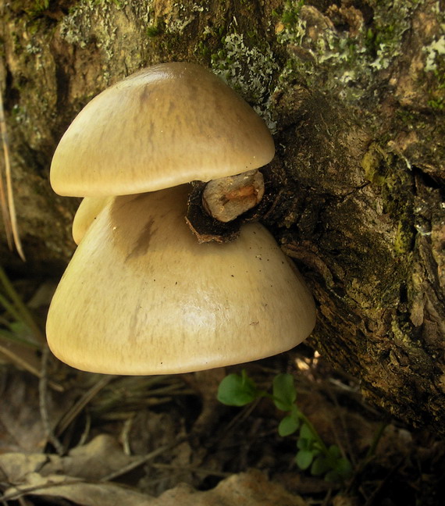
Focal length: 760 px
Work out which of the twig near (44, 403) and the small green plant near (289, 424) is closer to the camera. small green plant
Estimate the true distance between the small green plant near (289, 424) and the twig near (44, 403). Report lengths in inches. 4.6
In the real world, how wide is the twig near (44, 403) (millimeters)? 3
